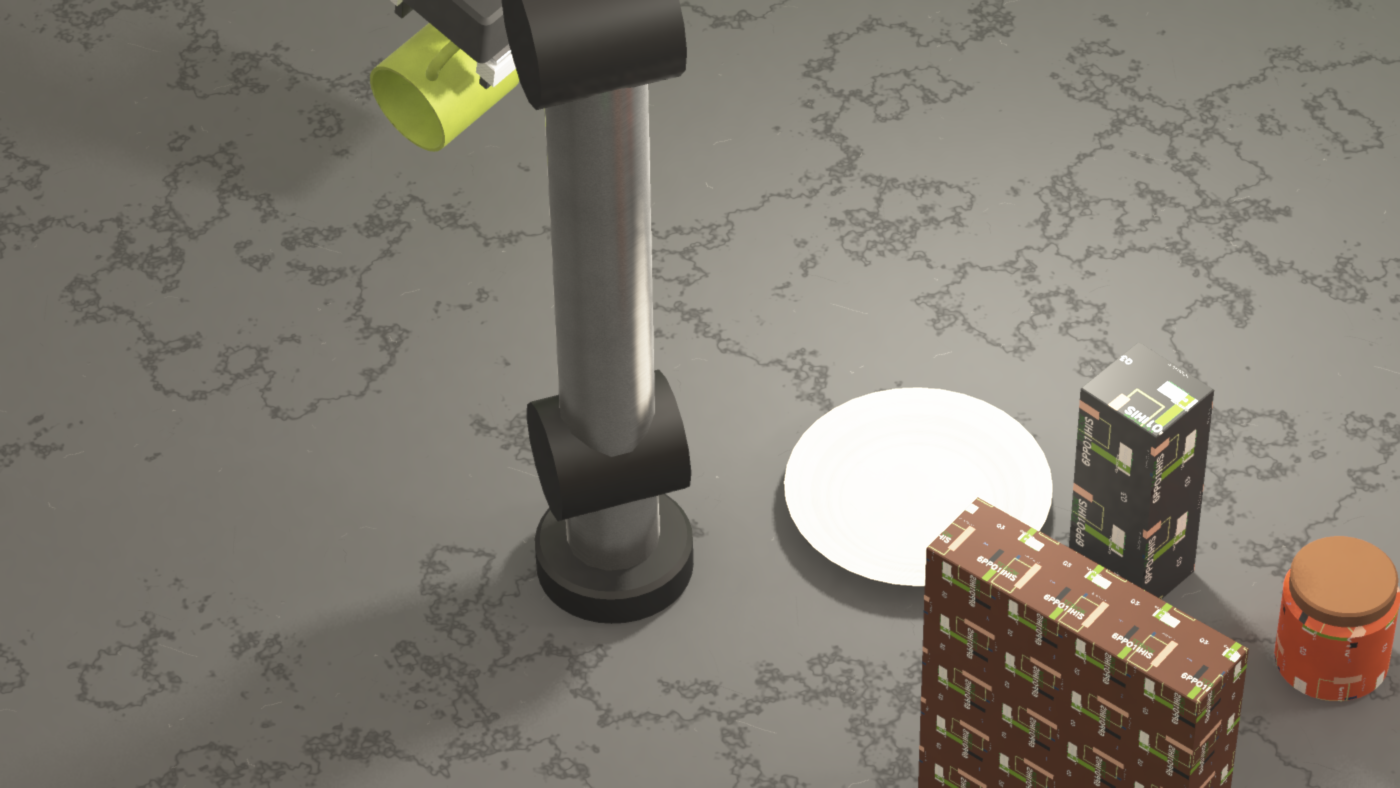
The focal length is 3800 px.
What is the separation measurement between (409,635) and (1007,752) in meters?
0.48

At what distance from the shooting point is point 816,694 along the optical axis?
106.79 inches

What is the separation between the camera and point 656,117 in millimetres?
3139

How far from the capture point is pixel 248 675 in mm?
2736

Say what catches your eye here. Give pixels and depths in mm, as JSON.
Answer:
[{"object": "box", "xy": [1141, 470], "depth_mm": 2649}, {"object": "jar", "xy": [1337, 619], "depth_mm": 2633}]

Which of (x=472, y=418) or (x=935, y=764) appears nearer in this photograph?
(x=935, y=764)

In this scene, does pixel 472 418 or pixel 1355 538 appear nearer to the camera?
pixel 1355 538

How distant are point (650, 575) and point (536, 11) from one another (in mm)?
548

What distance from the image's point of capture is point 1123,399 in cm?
264.0

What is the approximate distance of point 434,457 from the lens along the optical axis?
2880 mm

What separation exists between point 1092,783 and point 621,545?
0.43 metres

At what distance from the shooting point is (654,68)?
237.9 cm

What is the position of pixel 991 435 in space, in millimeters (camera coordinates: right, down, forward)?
(220, 31, 2864)

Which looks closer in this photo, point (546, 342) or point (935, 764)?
point (935, 764)

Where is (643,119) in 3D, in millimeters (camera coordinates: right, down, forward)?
(-36, -176, 2439)

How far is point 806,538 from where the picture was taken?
278.6cm

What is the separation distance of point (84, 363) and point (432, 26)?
377mm

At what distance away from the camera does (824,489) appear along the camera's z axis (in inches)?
111.65
